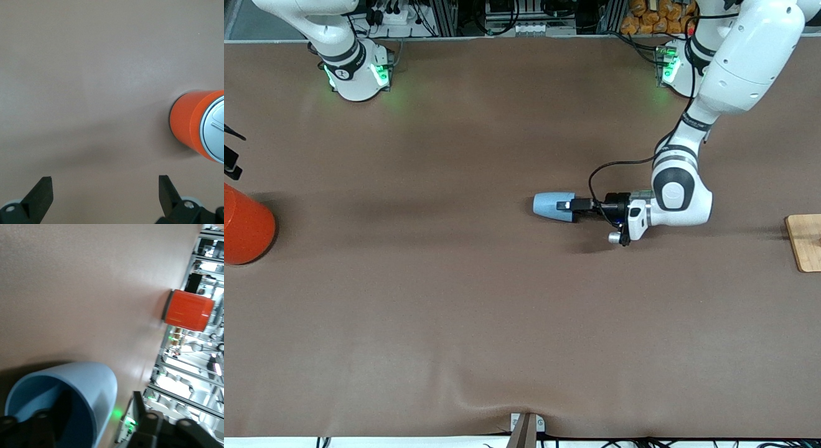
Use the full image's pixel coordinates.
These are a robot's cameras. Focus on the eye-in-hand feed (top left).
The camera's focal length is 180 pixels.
gripper advance to level with the orange can @ (217,133) - 0.231 meters
the orange can @ (217,133) left/right from fingers - right: 0.233 meters
